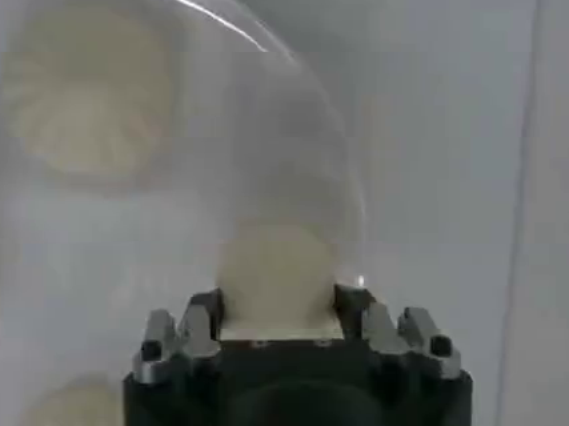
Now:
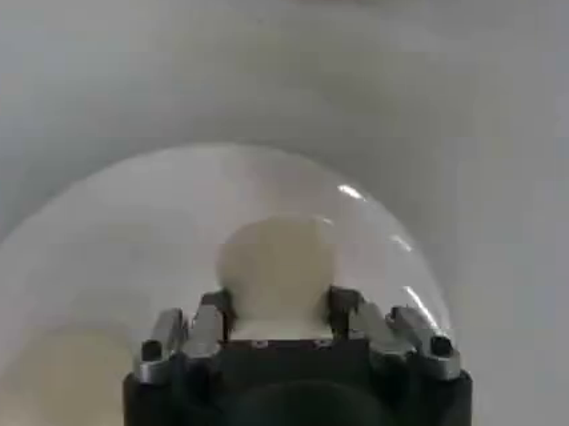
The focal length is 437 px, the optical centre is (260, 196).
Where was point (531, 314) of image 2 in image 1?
[441, 149]
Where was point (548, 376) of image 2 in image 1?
[464, 216]
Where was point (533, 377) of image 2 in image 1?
[449, 218]
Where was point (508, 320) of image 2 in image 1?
[416, 156]
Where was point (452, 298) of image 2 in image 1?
[350, 134]
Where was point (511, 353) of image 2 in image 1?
[422, 193]
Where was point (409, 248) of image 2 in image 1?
[285, 62]
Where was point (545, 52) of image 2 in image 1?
out of view
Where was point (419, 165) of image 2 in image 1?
out of view
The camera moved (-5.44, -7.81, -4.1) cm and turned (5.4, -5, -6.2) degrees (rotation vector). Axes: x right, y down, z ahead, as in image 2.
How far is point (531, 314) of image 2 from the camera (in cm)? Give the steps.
In image 1: (441, 149)
Lens distortion: small
Corrected for the turn = (441, 149) rotated by (-5.4, 5, 6.2) degrees = (489, 212)
Shift in y = 212 - 314 = -102 px
Pixels from centre = 212 - 196 = 16 px
Depth = (focal length * move down - pixels from centre * move ahead) / shift = (437 * (-7.81) - 16 * (-4.1)) / (-102) = (-3412.97 - (-65.6)) / (-102) = -3347.37 / (-102) = 32.8 cm
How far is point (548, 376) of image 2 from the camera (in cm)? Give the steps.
In image 1: (464, 216)
Lens distortion: small
Corrected for the turn = (464, 216) rotated by (-5.4, 5, 6.2) degrees = (509, 285)
Shift in y = 285 - 376 = -91 px
Pixels from centre = 285 - 196 = 89 px
Depth = (focal length * move down - pixels from centre * move ahead) / shift = (437 * (-7.81) - 89 * (-4.1)) / (-91) = (-3412.97 - (-364.9)) / (-91) = -3048.07 / (-91) = 33.5 cm
